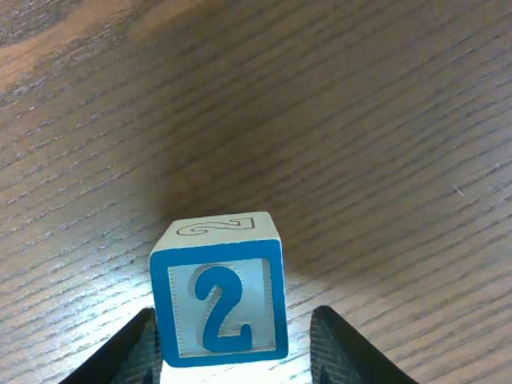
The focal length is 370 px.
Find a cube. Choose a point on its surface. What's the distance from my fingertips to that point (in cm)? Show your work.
Where the fingertips would meet: at (231, 337), depth ≈ 9.5 cm
Cube: at (216, 255), depth ≈ 7.9 cm
Forward = object depth - fingertip depth = 7.9 - 9.5 = -1.6 cm
Right of the fingertips ≈ -0.3 cm
Down from the fingertips ≈ -2.3 cm
Total distance = √(forward² + right² + down²) = √((-1.6)² + (-0.3)² + (-2.3)²) = 2.8 cm
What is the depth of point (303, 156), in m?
0.106
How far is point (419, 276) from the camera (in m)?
0.112
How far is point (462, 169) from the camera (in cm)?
10.6
